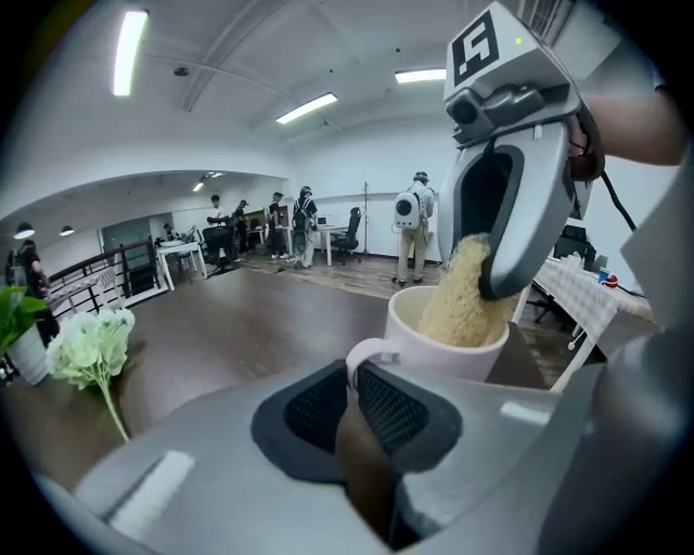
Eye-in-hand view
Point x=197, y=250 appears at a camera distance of 243 centimeters.
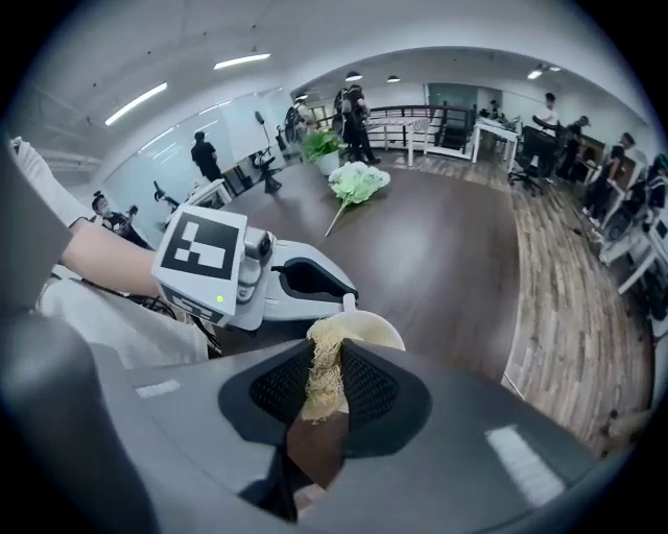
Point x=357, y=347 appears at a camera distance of 9 centimeters.
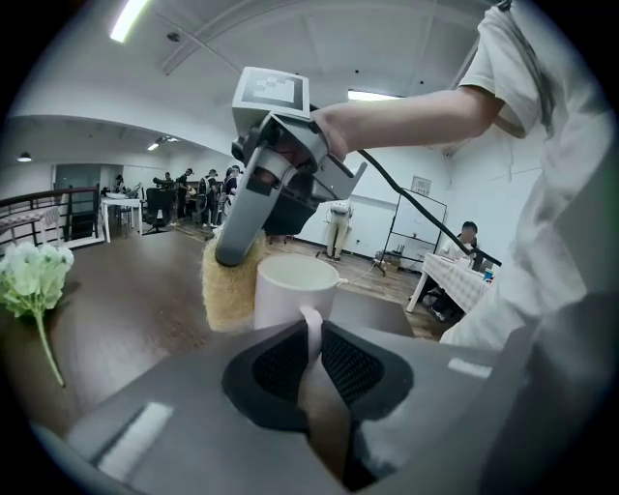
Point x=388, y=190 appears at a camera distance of 293 centimeters.
